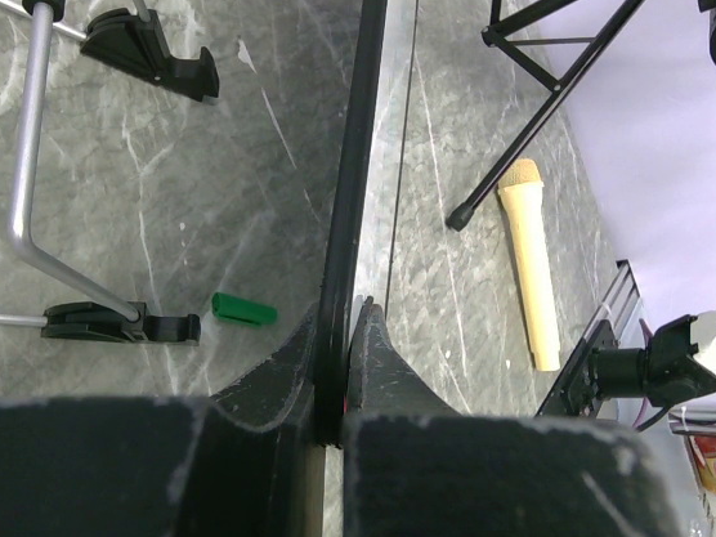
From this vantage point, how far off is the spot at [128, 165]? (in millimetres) 274 millimetres
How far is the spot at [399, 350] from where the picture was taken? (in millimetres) 408 millimetres
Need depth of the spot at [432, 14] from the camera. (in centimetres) 54 centimetres
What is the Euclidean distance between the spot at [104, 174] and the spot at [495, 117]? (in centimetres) 47 centimetres
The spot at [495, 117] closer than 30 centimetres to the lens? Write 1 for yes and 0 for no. 0
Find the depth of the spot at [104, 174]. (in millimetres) 265 millimetres
